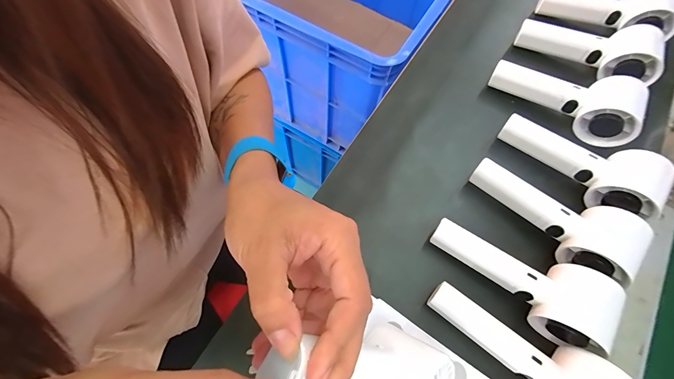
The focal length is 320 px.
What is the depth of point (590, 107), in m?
0.34
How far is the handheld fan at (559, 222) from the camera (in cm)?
31.0
